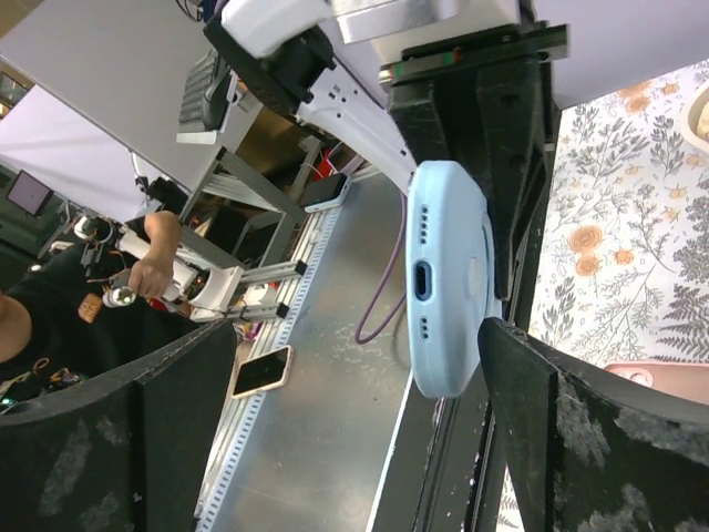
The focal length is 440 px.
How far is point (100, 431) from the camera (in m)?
0.07
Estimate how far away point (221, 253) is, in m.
2.22
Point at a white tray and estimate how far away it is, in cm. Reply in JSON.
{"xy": [692, 110], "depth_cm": 43.7}
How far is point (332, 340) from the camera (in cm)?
77.0
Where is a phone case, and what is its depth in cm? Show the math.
Location: (449, 229)
Edge pixels: (447, 162), (458, 393)
Size in pixels = √((458 - 447)² + (393 - 162)²) = 231 px
True size ≈ 7.4 cm
Distance = focal length × true size / size in pixels = 440 × 7.4 / 231 = 14.1 cm
